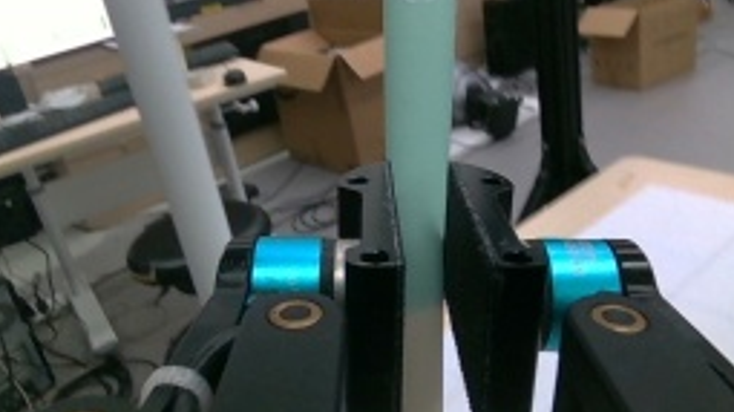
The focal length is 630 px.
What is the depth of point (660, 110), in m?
2.765
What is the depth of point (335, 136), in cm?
262.5
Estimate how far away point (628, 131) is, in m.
2.604
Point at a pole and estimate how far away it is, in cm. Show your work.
Location: (151, 70)
Opposite edges: (127, 71), (182, 53)
Span in the image = sqrt((182 - 127)^2 + (71 - 53)^2) = 58 px
Actual span ≈ 2.0 cm
Depth = focal length * actual span / span in the image = 630 * 2.0 / 58 = 21.7 cm
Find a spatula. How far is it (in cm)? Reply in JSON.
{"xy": [418, 59], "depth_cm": 10.6}
